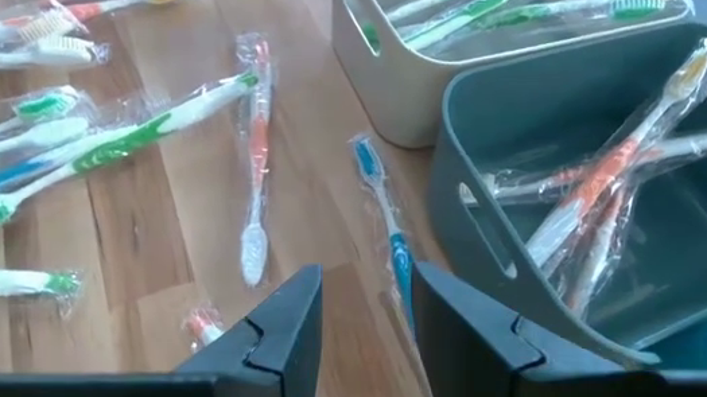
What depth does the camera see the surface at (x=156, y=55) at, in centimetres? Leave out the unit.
29.6
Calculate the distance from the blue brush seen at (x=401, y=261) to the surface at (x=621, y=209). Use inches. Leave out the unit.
4.9
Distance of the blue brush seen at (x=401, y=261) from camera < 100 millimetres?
No
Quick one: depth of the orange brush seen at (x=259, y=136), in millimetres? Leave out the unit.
269
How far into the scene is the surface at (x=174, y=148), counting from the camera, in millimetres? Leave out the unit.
261
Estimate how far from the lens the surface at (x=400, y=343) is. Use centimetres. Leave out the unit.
22.2
